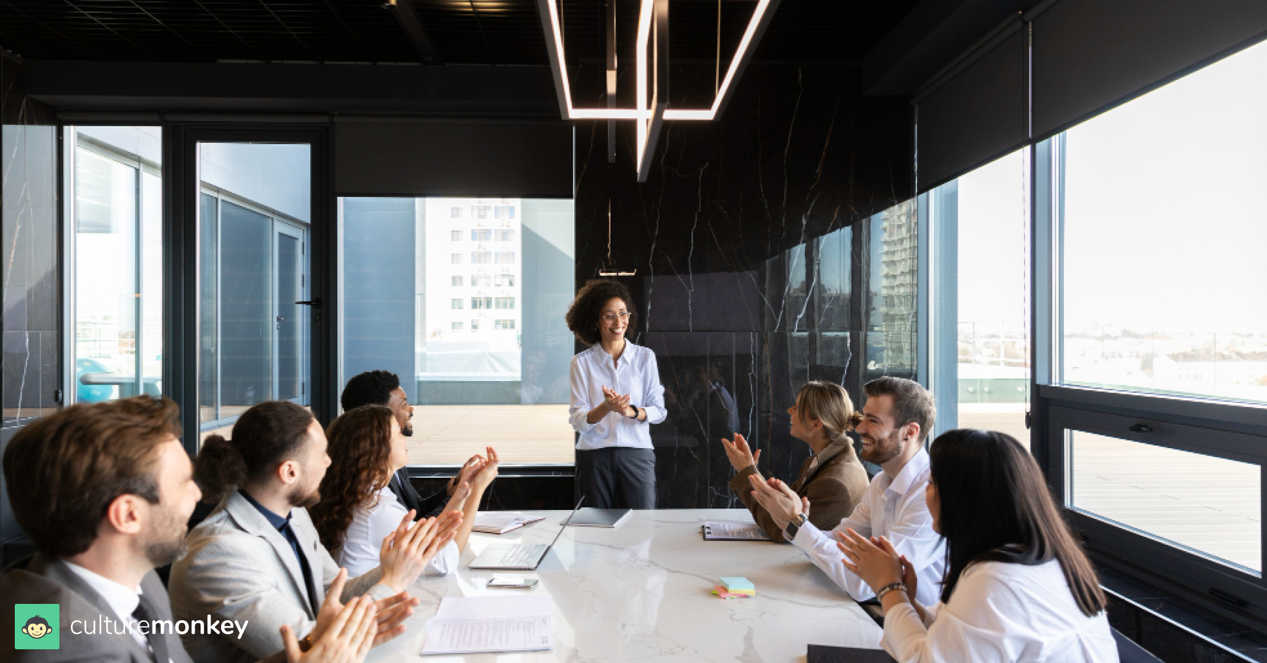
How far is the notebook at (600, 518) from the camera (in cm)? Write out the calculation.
Opposite edges: (570, 517), (627, 519)
Physical size ≈ 21.3 cm
Apparent size = √((627 - 570)² + (519 - 517)²) = 57 px
Focal length ≈ 750 px
Distance from the camera = focal length · physical size / apparent size = 750 · 21.3 / 57 = 280.3 cm
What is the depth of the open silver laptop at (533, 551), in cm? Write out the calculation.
Opposite edges: (469, 565), (578, 508)
Physical size ≈ 37.6 cm
Apparent size = √((578 - 469)² + (565 - 508)²) = 123 px
Distance from the camera = focal length · physical size / apparent size = 750 · 37.6 / 123 = 229.3 cm
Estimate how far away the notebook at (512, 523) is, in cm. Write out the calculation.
Opposite edges: (474, 518), (543, 518)
Physical size ≈ 25.7 cm
Apparent size = 543 - 474 = 69 px
Distance from the camera = focal length · physical size / apparent size = 750 · 25.7 / 69 = 279.3 cm
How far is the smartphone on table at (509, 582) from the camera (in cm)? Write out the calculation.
Opposite edges: (487, 581), (538, 582)
Physical size ≈ 13.9 cm
Apparent size = √((538 - 487)² + (582 - 581)²) = 51 px
Distance from the camera = focal length · physical size / apparent size = 750 · 13.9 / 51 = 204.4 cm
